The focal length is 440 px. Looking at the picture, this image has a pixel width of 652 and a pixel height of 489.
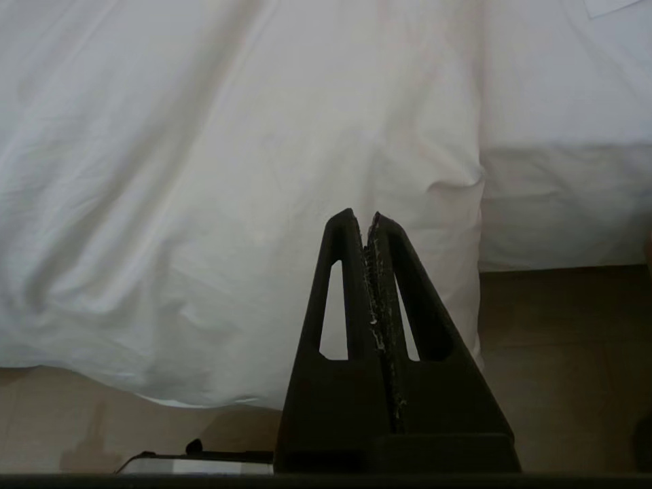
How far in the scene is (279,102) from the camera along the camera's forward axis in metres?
0.295

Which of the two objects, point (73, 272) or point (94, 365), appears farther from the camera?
point (94, 365)

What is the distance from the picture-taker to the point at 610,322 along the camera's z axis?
742mm

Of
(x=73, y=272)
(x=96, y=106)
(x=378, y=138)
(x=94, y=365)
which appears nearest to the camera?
(x=378, y=138)

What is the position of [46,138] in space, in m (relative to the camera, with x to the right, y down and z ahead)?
(-0.198, -0.075, 0.315)

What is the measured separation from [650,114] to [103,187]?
15.38 inches

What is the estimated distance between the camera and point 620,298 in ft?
2.427

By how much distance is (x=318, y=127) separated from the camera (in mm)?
287

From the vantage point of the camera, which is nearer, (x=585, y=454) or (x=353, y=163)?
(x=353, y=163)

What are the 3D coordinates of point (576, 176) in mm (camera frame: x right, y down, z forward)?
(191, -52, 332)

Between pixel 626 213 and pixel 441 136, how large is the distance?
20.5cm

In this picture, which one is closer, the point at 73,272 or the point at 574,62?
the point at 574,62

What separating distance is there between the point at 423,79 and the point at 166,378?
36.9 cm

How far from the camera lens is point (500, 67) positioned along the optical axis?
32.5 cm

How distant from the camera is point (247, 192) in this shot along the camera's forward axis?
308 mm

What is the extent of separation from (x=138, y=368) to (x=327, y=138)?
12.10 inches

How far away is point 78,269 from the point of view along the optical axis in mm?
355

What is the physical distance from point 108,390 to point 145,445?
14.5 centimetres

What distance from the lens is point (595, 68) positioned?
30.8 centimetres

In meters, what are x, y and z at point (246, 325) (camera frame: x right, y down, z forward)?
(-0.065, 0.066, 0.358)

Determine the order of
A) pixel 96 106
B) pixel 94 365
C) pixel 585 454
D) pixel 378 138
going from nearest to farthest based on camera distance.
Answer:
pixel 378 138 < pixel 96 106 < pixel 94 365 < pixel 585 454

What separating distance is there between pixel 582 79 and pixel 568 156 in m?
0.054

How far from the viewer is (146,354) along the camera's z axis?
16.28 inches
